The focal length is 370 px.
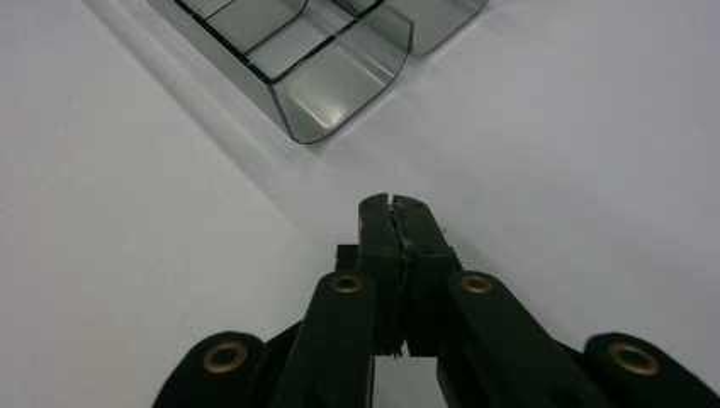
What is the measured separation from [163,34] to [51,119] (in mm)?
64

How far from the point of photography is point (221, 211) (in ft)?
0.464

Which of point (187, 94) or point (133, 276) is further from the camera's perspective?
point (187, 94)

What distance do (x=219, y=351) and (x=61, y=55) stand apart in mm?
198

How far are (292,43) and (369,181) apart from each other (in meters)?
0.078

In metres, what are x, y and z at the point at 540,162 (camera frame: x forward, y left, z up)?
(0.139, -0.069, 0.015)

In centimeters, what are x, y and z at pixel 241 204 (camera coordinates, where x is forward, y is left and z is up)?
(14.2, 4.5, -0.1)

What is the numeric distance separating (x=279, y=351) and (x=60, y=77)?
19.0cm

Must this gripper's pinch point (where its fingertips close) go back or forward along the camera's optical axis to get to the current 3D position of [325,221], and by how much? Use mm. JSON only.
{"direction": "forward", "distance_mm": 24}

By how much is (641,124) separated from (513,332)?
12.9 centimetres

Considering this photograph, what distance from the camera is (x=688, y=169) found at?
13.4 centimetres

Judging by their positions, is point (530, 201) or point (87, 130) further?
point (87, 130)

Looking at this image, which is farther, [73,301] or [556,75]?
[556,75]

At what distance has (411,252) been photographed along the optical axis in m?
0.078

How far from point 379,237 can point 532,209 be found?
0.075 m

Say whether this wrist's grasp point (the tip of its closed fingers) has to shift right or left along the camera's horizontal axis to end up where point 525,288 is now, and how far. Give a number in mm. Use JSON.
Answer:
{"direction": "right", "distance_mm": 46}

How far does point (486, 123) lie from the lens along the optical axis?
147mm

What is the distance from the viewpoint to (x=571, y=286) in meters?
0.121

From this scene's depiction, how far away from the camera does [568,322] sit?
0.117 metres

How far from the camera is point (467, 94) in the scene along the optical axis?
0.502 feet

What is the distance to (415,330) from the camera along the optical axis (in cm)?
7.9

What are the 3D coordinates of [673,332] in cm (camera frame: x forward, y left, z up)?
(11.4, -9.8, -4.0)

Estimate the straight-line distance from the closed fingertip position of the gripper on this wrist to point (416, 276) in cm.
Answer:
3.7

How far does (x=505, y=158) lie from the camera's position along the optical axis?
0.141 m

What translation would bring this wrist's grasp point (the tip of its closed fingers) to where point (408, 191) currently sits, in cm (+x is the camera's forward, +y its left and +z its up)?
(2.6, -1.0, 1.1)
